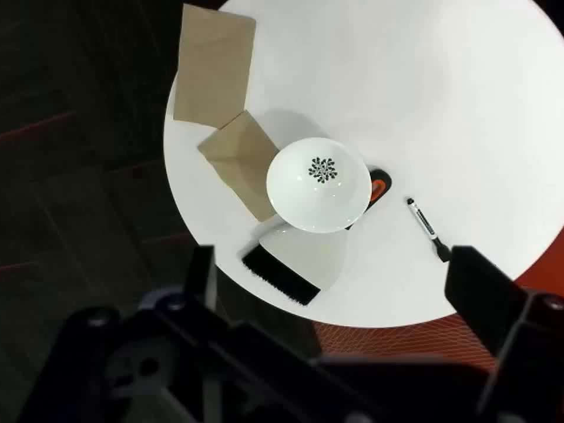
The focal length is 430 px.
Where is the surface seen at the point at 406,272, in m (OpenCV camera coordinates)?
(0.203, 0.100, 0.726)

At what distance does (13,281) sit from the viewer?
1.966 meters

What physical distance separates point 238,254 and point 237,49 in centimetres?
34.7

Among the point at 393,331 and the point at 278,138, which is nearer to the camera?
the point at 278,138

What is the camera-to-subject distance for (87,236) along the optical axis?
1.749 metres

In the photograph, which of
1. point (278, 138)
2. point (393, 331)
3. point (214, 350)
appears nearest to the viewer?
point (214, 350)

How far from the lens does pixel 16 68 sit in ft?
4.643

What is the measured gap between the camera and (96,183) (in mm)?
1602

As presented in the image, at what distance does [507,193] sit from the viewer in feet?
2.092

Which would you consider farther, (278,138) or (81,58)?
(81,58)

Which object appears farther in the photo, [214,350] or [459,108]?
[459,108]

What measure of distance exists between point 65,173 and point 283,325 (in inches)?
42.18

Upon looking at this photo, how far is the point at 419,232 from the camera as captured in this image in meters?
0.685

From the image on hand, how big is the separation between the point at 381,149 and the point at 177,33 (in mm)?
912

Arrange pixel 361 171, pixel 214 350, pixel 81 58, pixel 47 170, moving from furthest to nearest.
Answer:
1. pixel 47 170
2. pixel 81 58
3. pixel 361 171
4. pixel 214 350

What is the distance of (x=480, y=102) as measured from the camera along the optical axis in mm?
581

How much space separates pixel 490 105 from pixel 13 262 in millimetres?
2034

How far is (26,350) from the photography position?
7.288 feet

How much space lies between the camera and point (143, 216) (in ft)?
5.413

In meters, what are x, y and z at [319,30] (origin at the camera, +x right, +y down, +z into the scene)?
(0.048, -0.232, 0.559)

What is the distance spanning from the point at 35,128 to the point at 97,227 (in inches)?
17.41

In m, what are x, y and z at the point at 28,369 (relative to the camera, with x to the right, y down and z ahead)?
(-1.415, 0.883, 2.307)

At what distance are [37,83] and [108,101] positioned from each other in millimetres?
264
